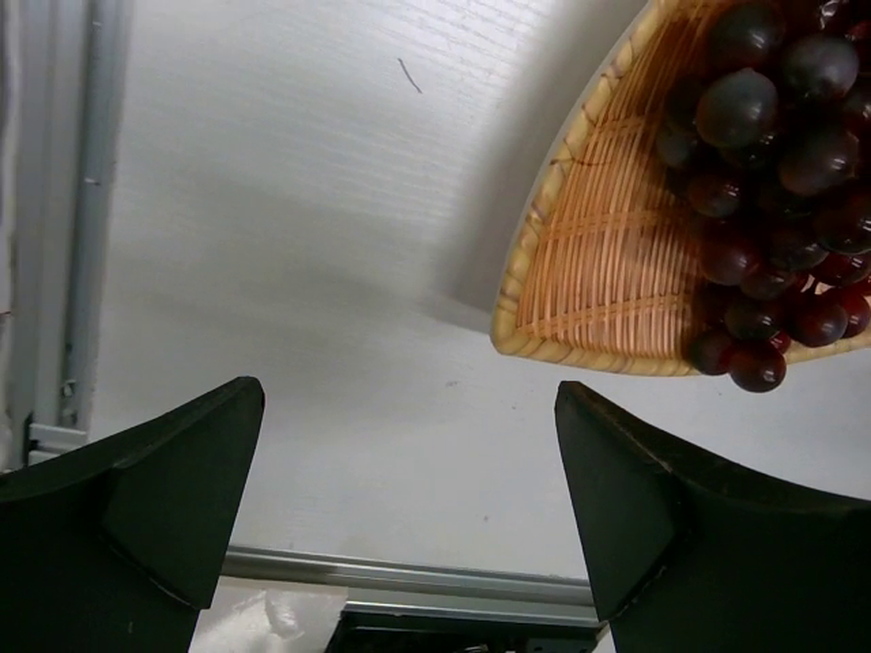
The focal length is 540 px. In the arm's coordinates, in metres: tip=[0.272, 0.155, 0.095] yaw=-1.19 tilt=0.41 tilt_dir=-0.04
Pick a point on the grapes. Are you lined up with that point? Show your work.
Grapes: pixel (777, 203)
Going straight down, the gripper lands at: (378, 271)
Error right in the picture: about 0.126 m
Error up in the picture: about 0.039 m
Picture right, in the arm's axes = (cos(yaw), sin(yaw)) = (cos(-1.19), sin(-1.19)) = (0.372, -0.928)
Picture up, in the arm's axes = (-sin(yaw), cos(yaw)) = (0.928, 0.372)
Move = error right * picture right + error up * picture up = 0.126 * (0.372, -0.928) + 0.039 * (0.928, 0.372) = (0.083, -0.102) m
Goal = tip + move = (0.272, 0.155) + (0.083, -0.102) = (0.355, 0.053) m
Distance to move = sqrt(0.083^2 + (-0.102)^2) = 0.132 m
Lined up (within 0.02 m)? 0.132 >= 0.02, so no
